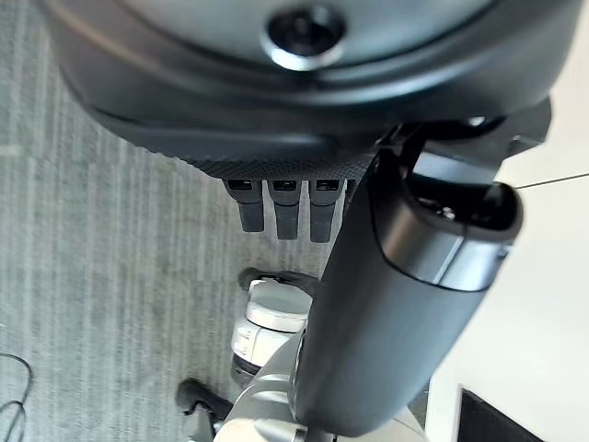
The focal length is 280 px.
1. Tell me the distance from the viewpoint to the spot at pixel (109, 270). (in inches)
That's 23.1 inches.
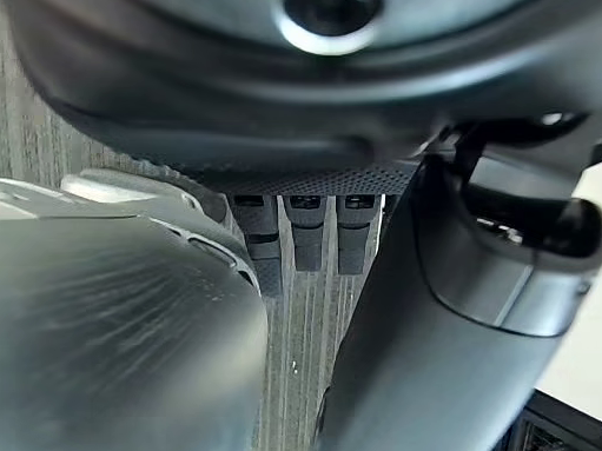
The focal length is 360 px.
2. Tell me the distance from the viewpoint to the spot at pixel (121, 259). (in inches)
That's 4.4 inches.
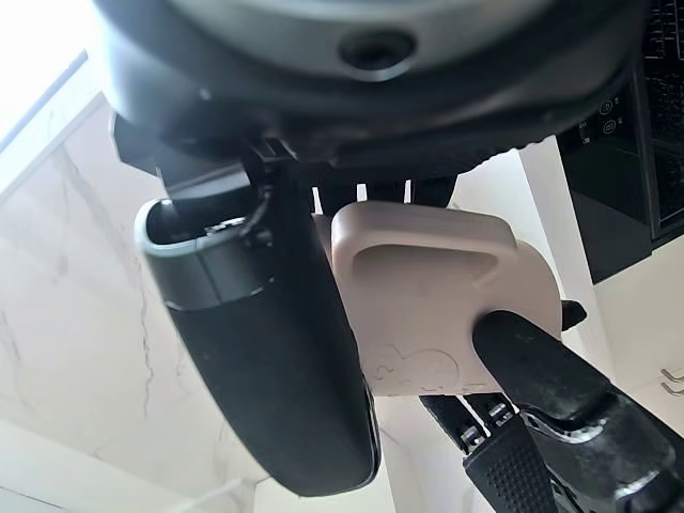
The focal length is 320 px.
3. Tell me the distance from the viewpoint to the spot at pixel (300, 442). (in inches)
That's 2.7 inches.
